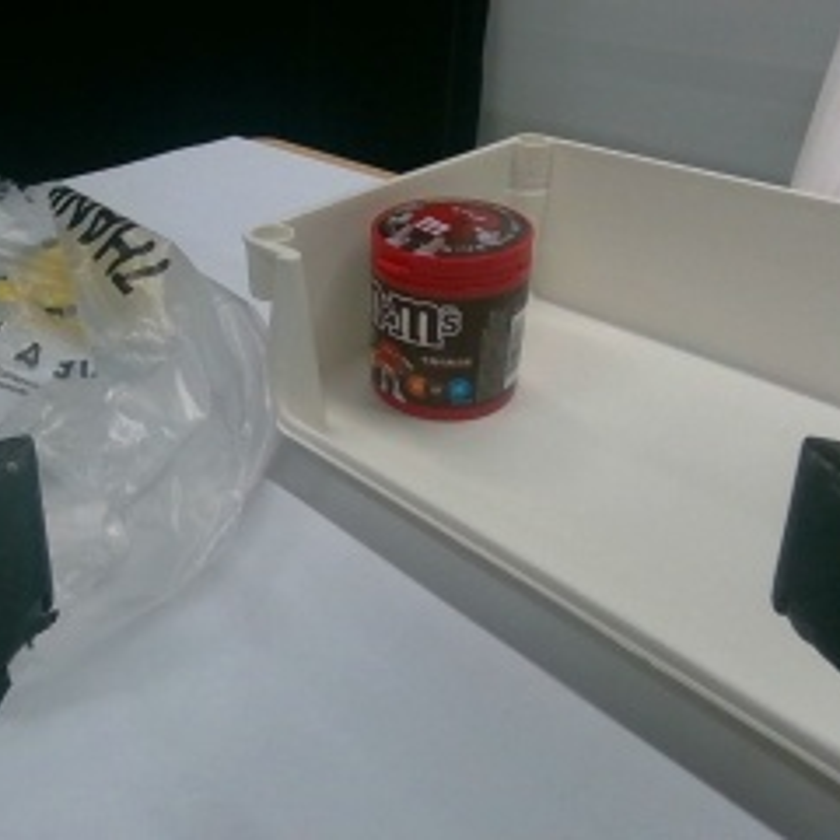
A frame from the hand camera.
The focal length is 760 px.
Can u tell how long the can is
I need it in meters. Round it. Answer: It comes to about 0.09 m.
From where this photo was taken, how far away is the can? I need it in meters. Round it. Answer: The depth is 0.29 m.
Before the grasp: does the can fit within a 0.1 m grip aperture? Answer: yes
